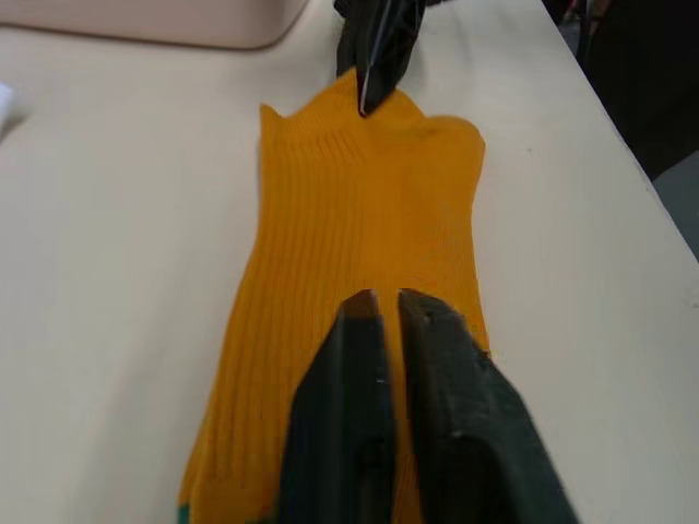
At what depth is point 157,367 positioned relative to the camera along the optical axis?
12.4 centimetres

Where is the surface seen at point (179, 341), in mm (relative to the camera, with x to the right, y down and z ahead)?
(-52, 25, 130)

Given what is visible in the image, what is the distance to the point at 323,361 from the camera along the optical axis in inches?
2.83

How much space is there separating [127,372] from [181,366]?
0.051 ft

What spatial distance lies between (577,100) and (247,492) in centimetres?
25.1

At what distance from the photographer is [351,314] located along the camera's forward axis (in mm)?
82

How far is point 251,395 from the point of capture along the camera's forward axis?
104 mm

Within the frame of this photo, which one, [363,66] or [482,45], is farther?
[482,45]

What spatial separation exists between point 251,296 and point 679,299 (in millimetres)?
144

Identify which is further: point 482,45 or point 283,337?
point 482,45

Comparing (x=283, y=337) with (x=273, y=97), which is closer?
(x=283, y=337)

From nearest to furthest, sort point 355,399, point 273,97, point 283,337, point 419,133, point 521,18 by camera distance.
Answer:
1. point 355,399
2. point 283,337
3. point 419,133
4. point 273,97
5. point 521,18

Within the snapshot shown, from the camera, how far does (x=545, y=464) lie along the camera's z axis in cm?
5.6

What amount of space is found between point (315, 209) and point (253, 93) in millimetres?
117

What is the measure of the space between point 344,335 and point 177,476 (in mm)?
63

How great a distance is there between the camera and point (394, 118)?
7.71 inches

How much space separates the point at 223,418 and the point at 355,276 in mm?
56

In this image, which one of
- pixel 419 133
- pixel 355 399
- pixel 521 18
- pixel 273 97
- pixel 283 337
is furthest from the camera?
pixel 521 18

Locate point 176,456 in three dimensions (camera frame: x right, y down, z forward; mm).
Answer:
(-43, 49, 106)

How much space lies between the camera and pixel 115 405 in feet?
0.382

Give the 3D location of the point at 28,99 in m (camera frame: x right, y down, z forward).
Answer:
(-0.171, -0.085, 0.226)

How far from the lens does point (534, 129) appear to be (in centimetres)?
21.7

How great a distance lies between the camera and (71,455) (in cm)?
10.7
